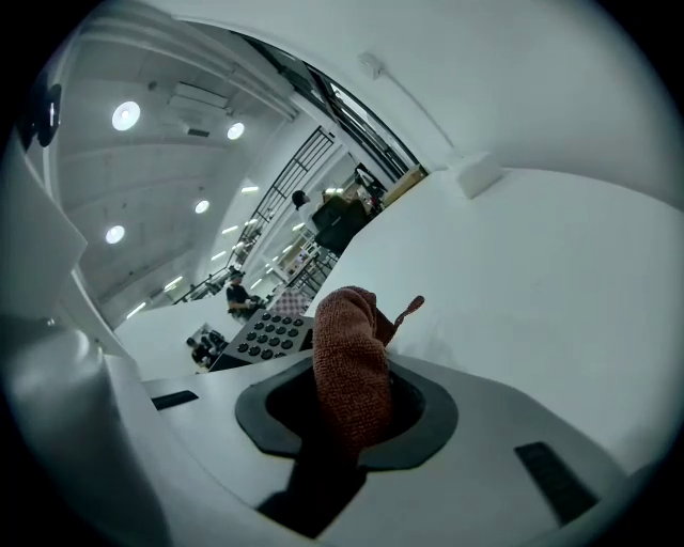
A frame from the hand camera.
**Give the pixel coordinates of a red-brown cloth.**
353,370

